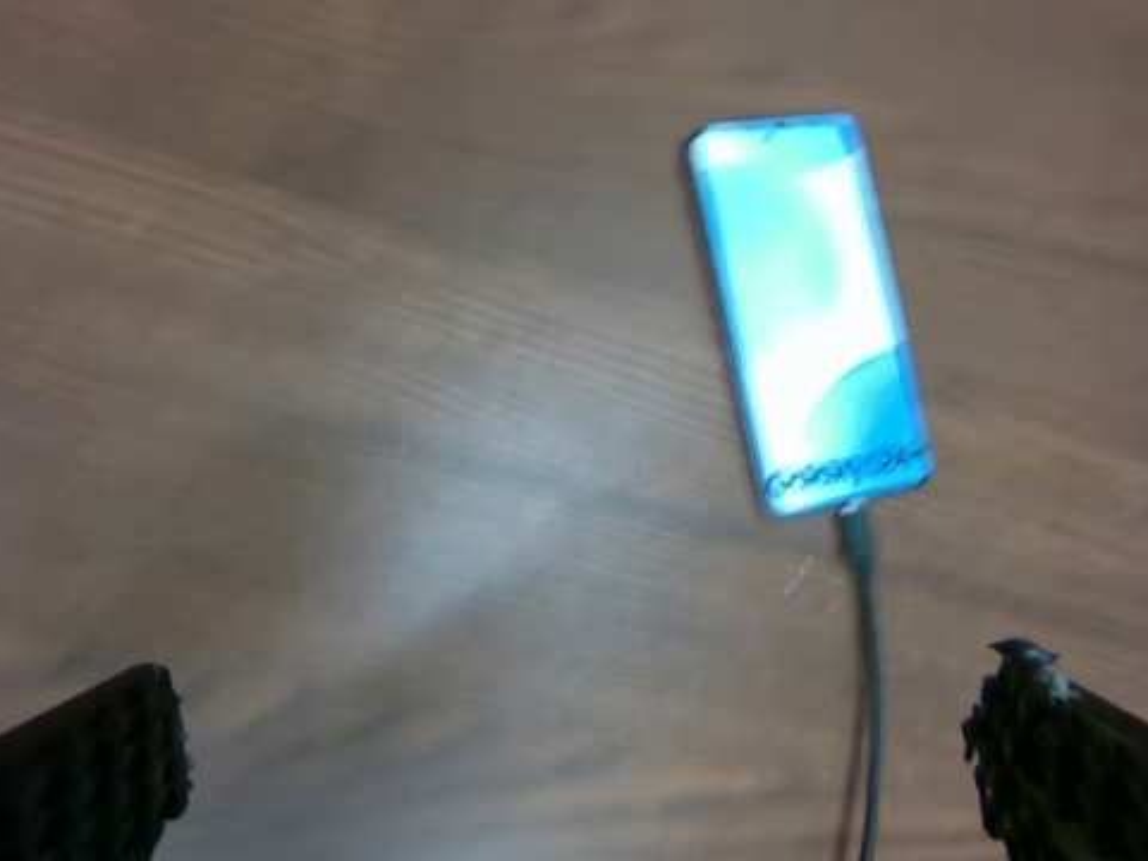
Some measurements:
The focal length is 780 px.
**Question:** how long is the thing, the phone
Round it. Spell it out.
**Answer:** sixteen centimetres

